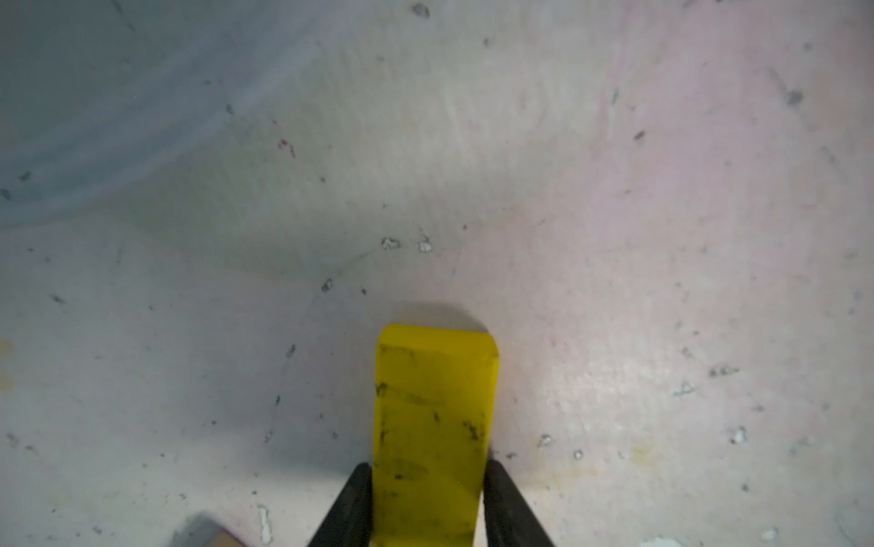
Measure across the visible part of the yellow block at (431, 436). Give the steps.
True size ≈ 2.9 cm
Edge pixels: (374, 435), (488, 438)
Apparent size = √((488 − 374)² + (438 − 435)²) = 114 px
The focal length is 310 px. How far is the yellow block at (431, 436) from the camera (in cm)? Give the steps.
Distance = focal length × true size ÷ apparent size = 310 × 2.9 ÷ 114 = 7.9 cm
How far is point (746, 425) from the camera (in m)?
0.083
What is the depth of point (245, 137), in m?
0.075
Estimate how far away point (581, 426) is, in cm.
8.6
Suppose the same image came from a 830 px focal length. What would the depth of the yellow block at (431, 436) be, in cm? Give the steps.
Distance = focal length × true size ÷ apparent size = 830 × 2.9 ÷ 114 = 21.1 cm
